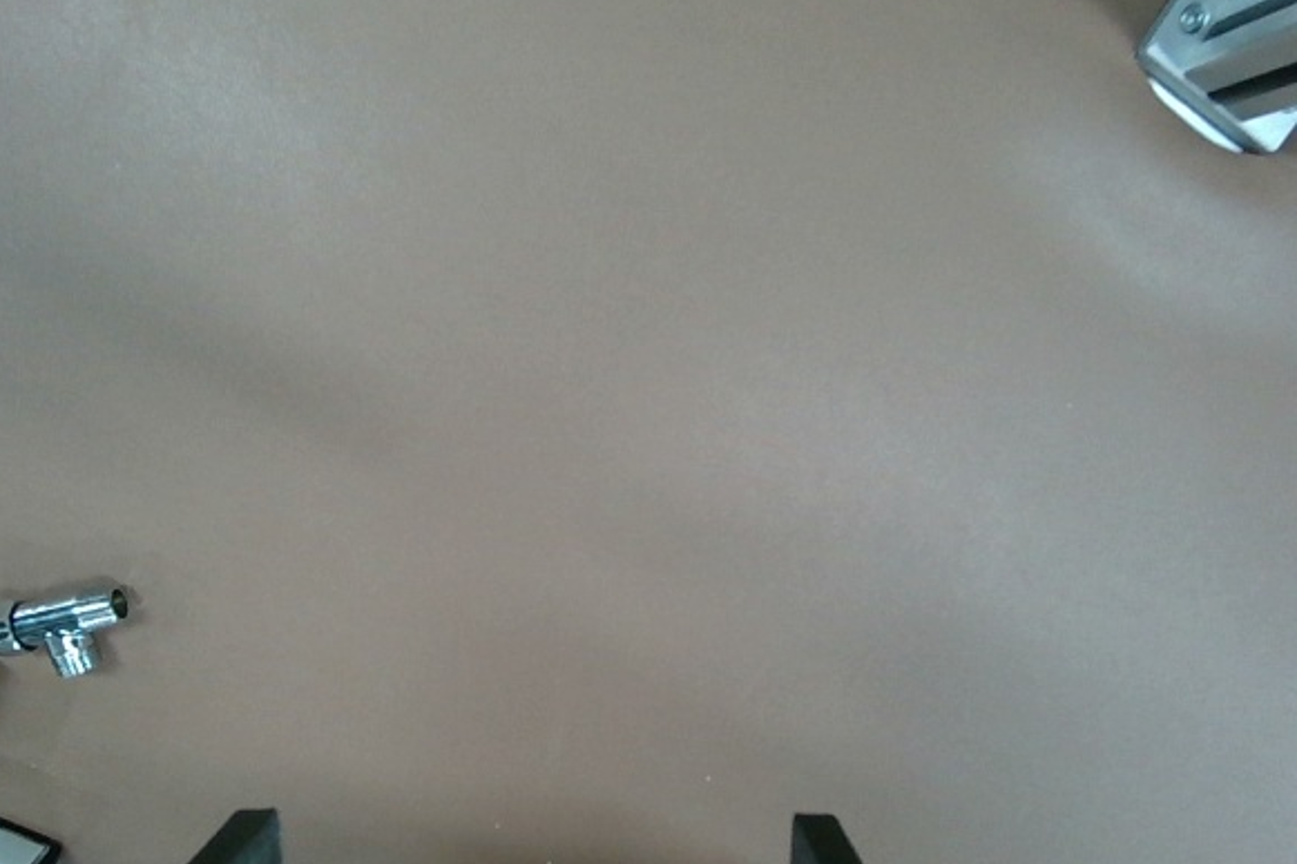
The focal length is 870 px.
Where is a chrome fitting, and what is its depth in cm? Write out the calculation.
Location: (18, 626)
Endpoints: (52, 598), (63, 678)
Span in pixels = sqrt((63 - 52)**2 + (678 - 598)**2) = 81 px
Physical span ~ 3.8 cm
Depth = focal length * physical span / span in pixels = 870 * 3.8 / 81 = 40.8 cm
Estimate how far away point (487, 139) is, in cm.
37.5
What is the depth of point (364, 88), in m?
0.367
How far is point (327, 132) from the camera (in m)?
0.370
